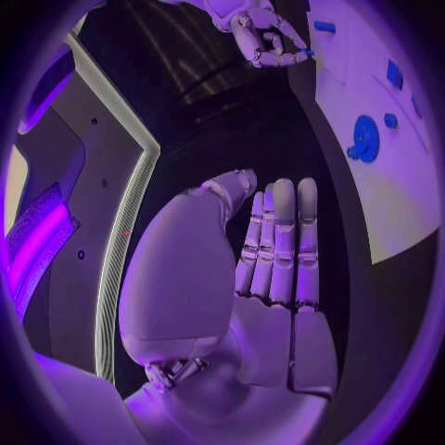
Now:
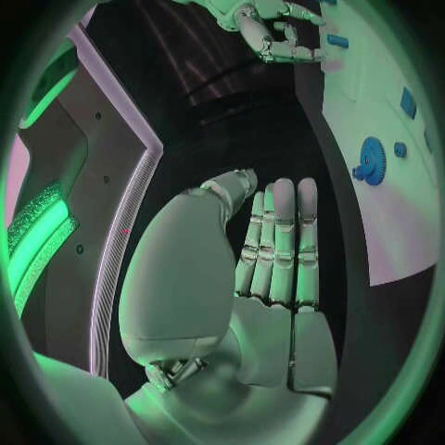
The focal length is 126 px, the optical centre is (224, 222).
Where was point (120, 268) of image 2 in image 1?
[121, 271]
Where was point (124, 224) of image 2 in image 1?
[124, 227]
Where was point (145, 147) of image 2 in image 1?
[142, 149]
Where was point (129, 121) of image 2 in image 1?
[125, 125]
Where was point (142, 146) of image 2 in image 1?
[139, 148]
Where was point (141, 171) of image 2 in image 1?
[139, 172]
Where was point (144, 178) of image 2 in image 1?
[142, 180]
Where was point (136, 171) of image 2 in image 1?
[134, 174]
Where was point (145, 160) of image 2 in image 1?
[142, 162]
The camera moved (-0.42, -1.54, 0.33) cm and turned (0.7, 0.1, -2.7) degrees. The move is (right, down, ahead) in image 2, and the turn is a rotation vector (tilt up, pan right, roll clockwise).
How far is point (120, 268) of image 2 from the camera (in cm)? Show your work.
Same point in image 1: (121, 271)
Lens distortion: too large to triangulate
Estimated depth: about 104.8 cm
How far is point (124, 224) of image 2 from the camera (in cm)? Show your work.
Same point in image 1: (124, 227)
Lens distortion: too large to triangulate
Estimated depth: about 112.7 cm
